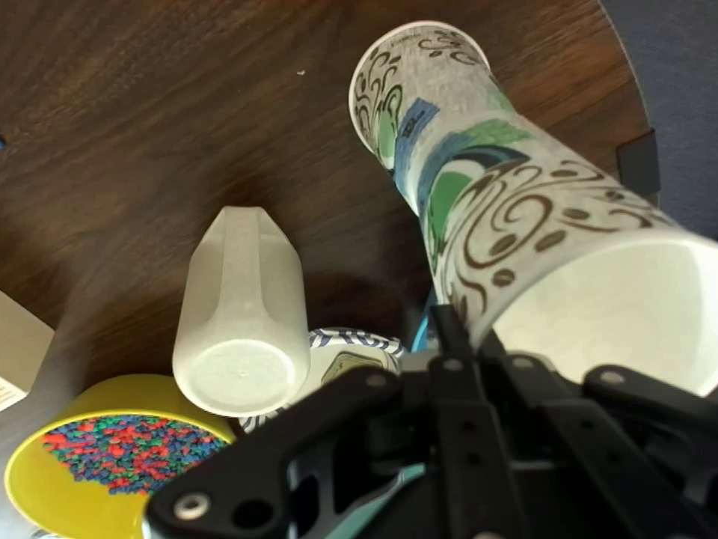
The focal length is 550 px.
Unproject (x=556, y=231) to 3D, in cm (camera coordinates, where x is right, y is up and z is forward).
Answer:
(5.1, 1.0, 14.2)

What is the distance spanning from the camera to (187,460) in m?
0.464

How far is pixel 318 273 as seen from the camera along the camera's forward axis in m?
0.408

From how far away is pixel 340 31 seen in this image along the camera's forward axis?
312 mm

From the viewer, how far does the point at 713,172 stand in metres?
1.287

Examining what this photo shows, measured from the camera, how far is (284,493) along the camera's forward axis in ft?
0.292

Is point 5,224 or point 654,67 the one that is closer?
point 5,224

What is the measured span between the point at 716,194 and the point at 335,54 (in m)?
1.338

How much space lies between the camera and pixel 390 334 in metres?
0.455

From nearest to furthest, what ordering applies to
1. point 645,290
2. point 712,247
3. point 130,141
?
1. point 712,247
2. point 645,290
3. point 130,141

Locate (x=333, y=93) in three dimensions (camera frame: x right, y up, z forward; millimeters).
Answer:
(-16, 106, 332)

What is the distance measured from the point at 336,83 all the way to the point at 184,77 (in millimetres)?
87

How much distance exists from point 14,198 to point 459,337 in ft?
1.022

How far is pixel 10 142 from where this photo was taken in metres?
0.318

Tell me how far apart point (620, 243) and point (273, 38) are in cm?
24.3

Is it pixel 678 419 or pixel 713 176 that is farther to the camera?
pixel 713 176

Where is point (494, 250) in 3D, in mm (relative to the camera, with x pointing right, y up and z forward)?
(38, 5, 152)

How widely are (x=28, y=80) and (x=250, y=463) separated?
29.6 cm

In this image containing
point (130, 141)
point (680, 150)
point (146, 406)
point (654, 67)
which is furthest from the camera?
point (680, 150)

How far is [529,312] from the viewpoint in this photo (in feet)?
0.661

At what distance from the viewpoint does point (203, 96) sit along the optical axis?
321 millimetres

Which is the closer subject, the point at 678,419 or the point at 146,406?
the point at 678,419
